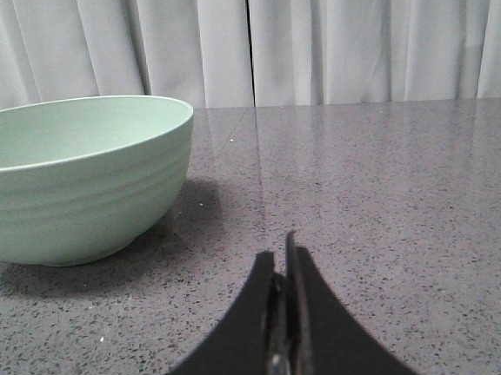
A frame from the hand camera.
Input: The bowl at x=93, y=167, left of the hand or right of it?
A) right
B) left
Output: B) left
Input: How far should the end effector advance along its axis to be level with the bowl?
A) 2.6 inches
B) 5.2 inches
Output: B) 5.2 inches
